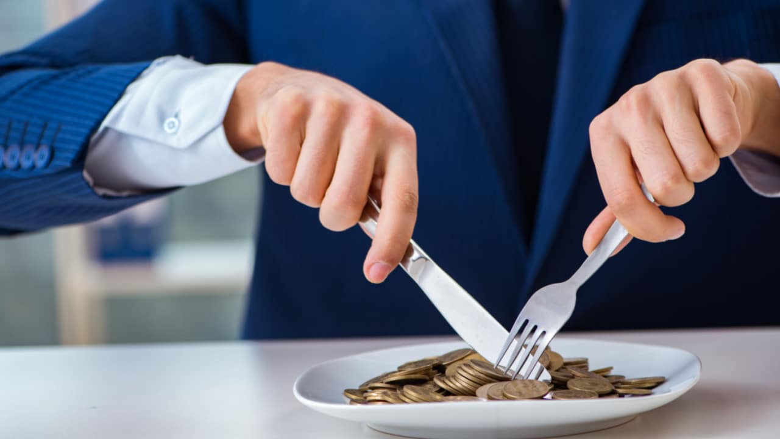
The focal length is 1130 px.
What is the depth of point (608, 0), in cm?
97.2
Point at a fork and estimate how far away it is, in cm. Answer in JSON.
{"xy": [556, 308], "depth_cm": 65.1}
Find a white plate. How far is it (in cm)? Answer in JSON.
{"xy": [499, 413], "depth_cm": 54.5}
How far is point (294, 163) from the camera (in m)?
0.678
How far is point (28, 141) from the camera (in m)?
0.881
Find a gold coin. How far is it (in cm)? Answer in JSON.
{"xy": [525, 389], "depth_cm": 58.5}
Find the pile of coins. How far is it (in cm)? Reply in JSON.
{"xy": [493, 381], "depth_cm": 61.4}
